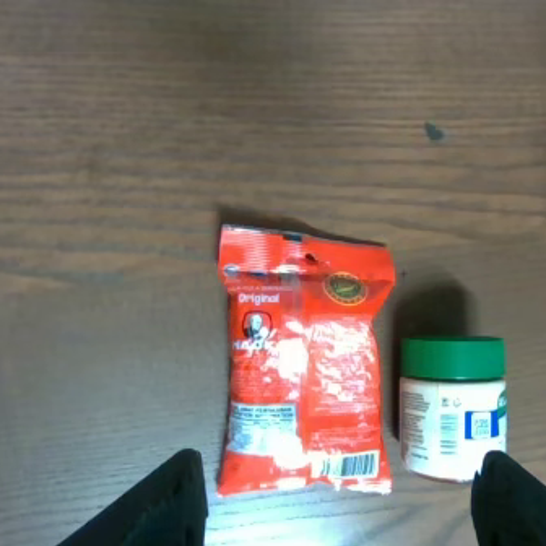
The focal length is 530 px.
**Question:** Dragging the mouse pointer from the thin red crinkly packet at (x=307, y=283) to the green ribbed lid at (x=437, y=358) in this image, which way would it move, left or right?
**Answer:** right

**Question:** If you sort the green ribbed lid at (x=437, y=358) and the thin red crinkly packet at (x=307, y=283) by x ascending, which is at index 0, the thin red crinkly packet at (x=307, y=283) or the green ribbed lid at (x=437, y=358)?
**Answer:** the thin red crinkly packet

